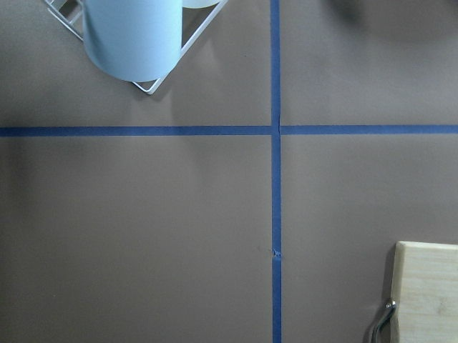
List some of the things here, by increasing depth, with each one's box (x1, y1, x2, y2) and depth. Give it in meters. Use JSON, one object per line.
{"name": "light blue cup", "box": [83, 0, 182, 81], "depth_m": 0.226}
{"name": "wooden board", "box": [391, 242, 458, 343], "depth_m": 0.351}

